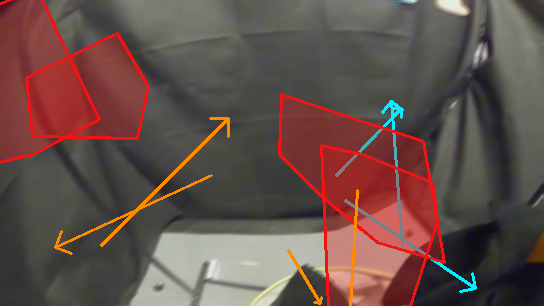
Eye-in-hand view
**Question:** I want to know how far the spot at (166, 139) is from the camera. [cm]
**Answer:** Approx. 87 cm.

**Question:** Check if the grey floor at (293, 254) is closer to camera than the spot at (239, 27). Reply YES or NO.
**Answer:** NO.

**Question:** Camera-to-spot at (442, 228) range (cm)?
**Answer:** Approx. 90 cm.

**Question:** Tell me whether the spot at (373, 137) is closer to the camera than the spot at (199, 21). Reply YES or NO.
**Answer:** NO.

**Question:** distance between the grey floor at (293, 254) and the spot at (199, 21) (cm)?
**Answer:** Approx. 104 cm.

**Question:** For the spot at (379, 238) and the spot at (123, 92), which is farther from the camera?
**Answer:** The spot at (379, 238).

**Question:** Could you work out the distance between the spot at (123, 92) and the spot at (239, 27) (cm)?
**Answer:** Approx. 48 cm.

